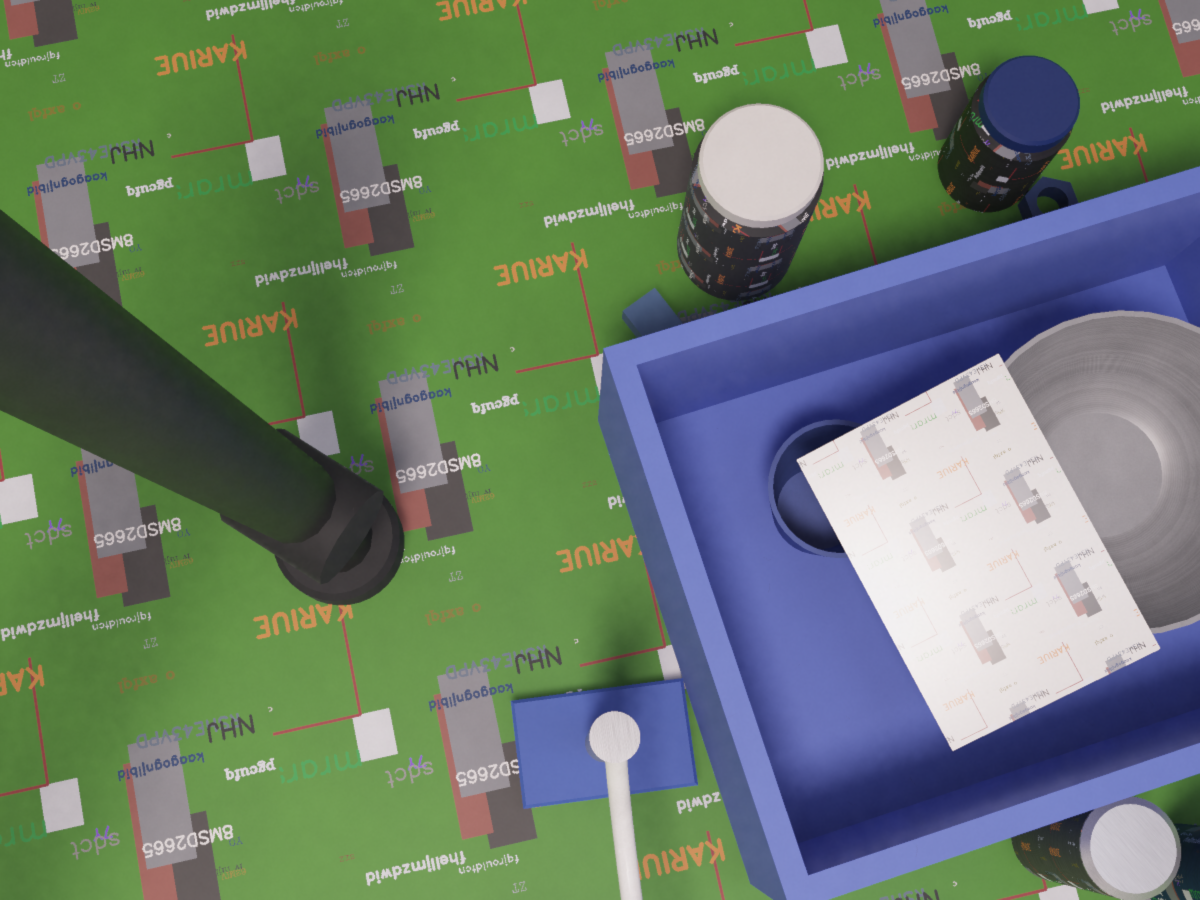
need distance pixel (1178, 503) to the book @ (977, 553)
~149 mm
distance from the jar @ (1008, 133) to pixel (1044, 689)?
~326 mm
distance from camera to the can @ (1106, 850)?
~776 mm
